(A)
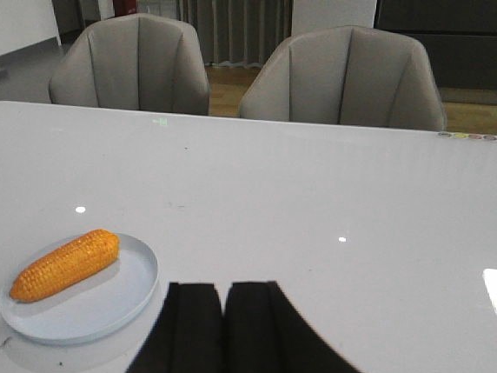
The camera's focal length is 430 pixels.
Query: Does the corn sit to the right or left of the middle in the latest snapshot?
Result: Left.
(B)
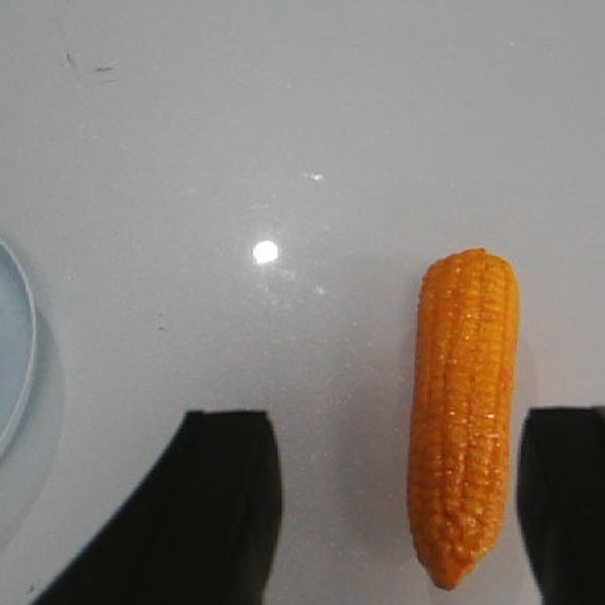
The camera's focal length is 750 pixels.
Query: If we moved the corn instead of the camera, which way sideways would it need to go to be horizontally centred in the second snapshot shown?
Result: Left.
